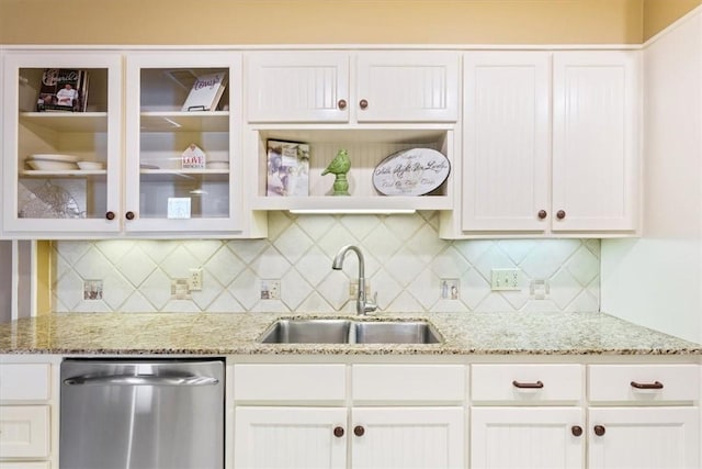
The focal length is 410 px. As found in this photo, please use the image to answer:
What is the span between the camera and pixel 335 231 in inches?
82.4

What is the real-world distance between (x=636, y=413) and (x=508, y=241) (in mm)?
891

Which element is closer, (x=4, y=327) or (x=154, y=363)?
(x=154, y=363)

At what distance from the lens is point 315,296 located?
2096 mm

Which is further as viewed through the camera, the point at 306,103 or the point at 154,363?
the point at 306,103

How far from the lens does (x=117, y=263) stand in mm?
2080

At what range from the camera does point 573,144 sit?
1763 mm

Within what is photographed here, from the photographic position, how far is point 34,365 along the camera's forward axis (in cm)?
148

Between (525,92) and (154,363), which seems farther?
(525,92)

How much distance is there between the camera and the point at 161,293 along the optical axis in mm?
2086

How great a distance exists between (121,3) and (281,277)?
1.44 meters

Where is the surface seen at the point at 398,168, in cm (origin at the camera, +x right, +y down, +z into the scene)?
(22, -31, 192)

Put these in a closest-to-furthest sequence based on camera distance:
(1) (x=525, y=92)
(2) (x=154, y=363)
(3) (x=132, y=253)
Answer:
(2) (x=154, y=363) → (1) (x=525, y=92) → (3) (x=132, y=253)

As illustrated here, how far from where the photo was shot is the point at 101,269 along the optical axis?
208 cm

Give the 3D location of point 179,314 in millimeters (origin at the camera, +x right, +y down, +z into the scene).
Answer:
(-856, 399, 2051)

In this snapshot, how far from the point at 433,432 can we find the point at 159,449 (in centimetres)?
97

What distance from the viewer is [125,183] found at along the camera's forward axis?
5.83 feet

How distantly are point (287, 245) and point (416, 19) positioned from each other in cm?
121

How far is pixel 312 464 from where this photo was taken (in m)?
1.46

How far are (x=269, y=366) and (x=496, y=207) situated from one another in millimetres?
1131

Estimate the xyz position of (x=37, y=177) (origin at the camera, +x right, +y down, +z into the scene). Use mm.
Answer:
(-1379, -251, 1811)

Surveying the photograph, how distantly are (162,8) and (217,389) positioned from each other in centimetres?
164

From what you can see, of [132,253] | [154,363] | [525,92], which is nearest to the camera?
[154,363]
